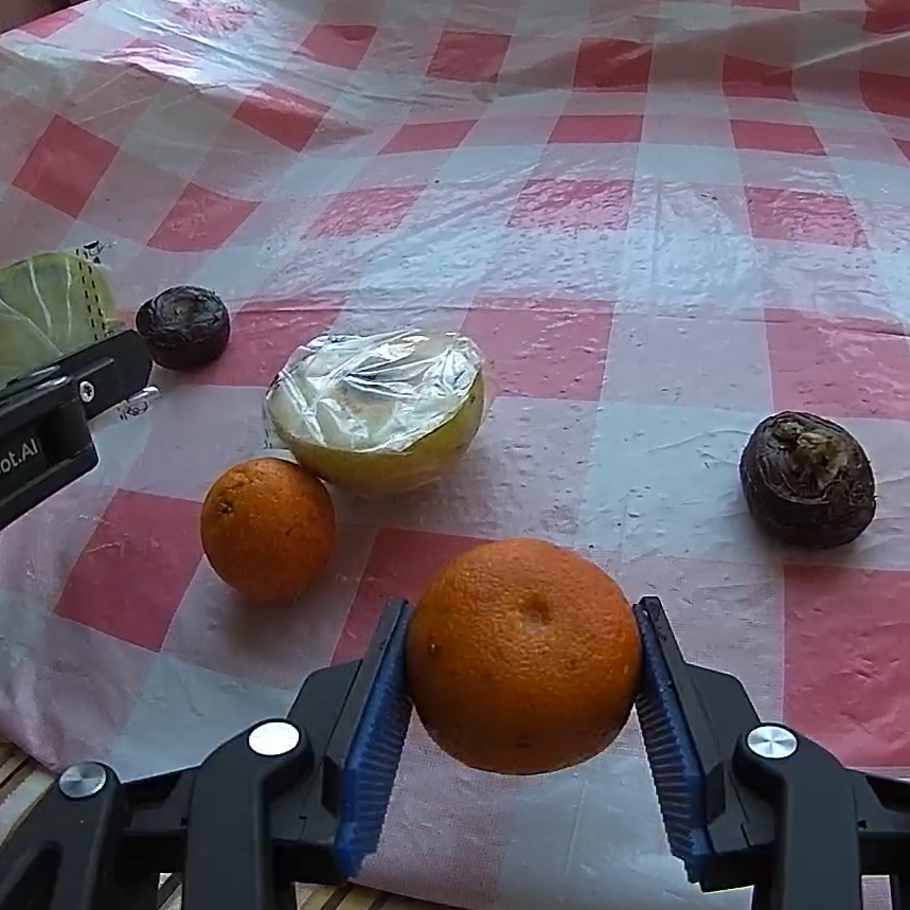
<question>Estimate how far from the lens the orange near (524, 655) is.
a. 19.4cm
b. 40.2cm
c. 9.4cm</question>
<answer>c</answer>
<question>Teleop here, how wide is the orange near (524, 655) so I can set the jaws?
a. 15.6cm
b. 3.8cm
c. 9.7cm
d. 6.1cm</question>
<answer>b</answer>
